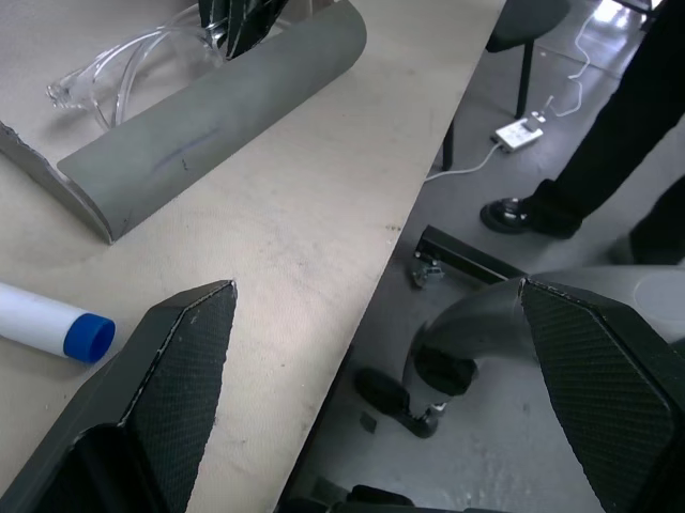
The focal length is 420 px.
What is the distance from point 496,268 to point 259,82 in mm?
942

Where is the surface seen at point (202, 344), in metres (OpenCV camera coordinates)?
(-0.027, 0.017, 0.081)

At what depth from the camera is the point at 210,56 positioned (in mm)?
201

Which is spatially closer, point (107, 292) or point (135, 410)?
point (135, 410)

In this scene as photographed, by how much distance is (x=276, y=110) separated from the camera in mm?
186

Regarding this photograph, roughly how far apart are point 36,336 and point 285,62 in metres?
0.14

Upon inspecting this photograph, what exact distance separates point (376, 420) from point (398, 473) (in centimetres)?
11.1

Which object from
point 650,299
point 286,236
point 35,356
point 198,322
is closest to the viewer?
point 198,322

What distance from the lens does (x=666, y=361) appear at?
0.212ft

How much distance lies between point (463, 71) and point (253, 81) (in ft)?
0.41

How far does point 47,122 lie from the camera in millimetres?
163

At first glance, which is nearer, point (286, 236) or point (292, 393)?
point (292, 393)

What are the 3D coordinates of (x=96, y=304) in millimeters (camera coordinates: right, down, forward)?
(-76, 15, 130)

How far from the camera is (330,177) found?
0.580 feet

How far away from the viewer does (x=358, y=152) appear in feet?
0.62

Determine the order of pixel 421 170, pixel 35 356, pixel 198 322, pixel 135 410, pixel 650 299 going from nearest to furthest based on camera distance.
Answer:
pixel 135 410, pixel 198 322, pixel 35 356, pixel 421 170, pixel 650 299

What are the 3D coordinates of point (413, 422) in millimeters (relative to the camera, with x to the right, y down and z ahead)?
(142, 335, 841)

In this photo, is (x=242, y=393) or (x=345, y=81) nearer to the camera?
(x=242, y=393)

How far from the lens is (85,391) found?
0.06 metres

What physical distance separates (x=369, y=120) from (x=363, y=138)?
1.3cm

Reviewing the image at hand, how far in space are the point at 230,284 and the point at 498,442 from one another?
0.97m

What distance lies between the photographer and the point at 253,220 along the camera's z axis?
0.518ft

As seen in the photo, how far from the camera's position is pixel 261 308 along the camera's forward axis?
0.14m
